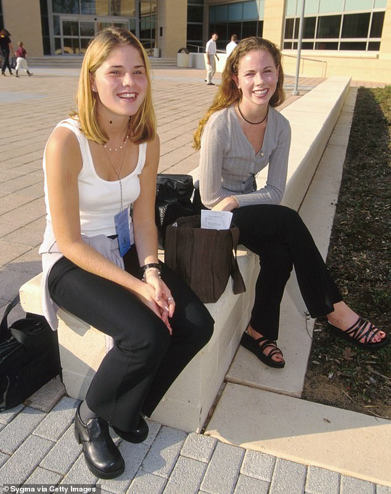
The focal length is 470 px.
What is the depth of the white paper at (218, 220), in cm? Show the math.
Edge pixels: (200, 219), (231, 221)
True size: about 15.3 cm
Apparent size = sqrt((231 - 200)^2 + (221 - 219)^2) = 31 px
Depth = focal length * true size / apparent size = 470 * 15.3 / 31 = 232.0 cm
